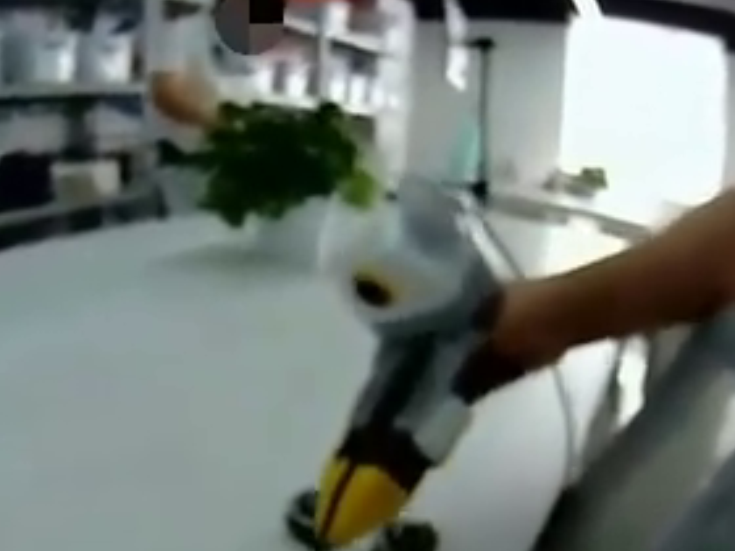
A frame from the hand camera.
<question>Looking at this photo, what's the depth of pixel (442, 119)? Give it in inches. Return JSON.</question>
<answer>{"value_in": 202.2}</answer>
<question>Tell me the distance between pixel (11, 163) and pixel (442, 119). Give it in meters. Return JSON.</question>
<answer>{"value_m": 3.940}</answer>
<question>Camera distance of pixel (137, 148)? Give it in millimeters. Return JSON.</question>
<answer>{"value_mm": 2964}</answer>
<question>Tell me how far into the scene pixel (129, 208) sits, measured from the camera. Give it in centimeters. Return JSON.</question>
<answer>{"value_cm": 293.4}</answer>
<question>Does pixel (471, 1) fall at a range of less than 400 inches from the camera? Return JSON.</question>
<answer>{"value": true}</answer>
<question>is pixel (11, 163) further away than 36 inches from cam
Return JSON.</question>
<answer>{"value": true}</answer>
